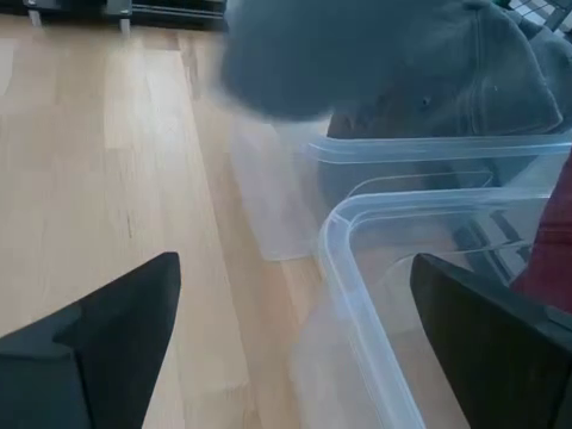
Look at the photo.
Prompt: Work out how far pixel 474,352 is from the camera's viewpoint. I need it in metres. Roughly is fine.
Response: 0.08

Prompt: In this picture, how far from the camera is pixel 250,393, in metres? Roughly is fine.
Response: 0.26

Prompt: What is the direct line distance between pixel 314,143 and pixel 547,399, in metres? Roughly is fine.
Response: 0.17

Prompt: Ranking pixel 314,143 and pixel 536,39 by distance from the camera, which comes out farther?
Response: pixel 536,39

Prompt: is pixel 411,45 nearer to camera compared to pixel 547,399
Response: No.

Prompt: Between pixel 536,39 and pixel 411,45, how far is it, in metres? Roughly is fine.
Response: 0.11

